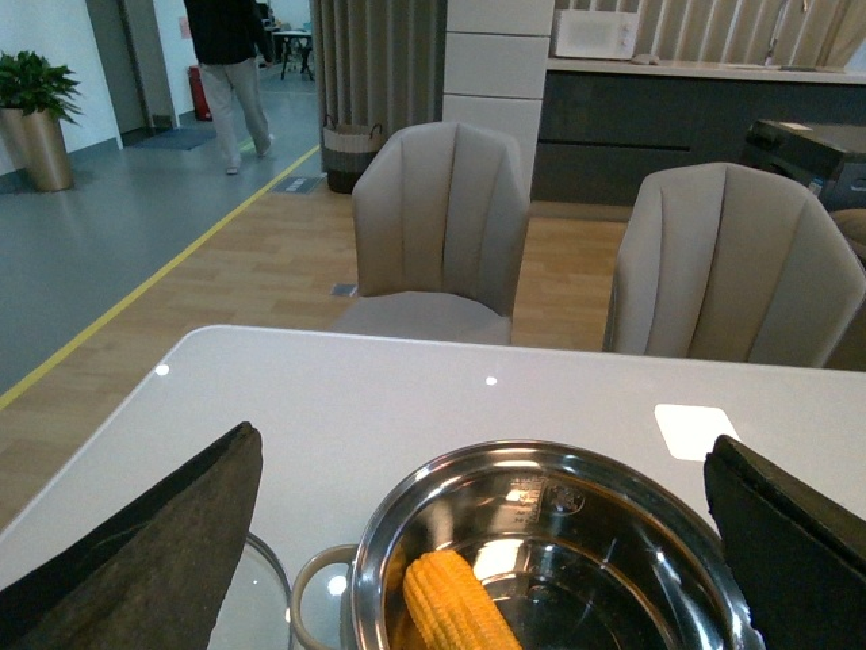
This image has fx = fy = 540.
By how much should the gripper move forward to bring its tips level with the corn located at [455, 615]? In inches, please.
5.0 in
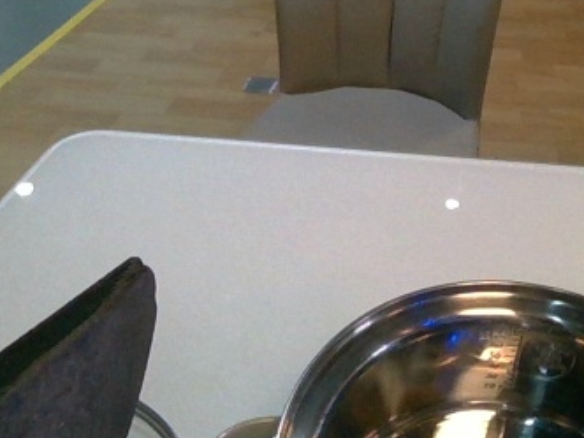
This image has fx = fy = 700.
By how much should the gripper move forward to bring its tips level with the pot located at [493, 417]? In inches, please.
8.2 in
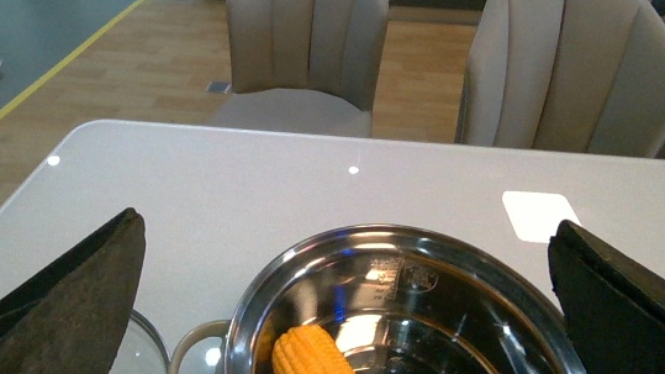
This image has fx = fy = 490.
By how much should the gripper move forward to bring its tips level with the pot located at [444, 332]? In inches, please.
7.7 in
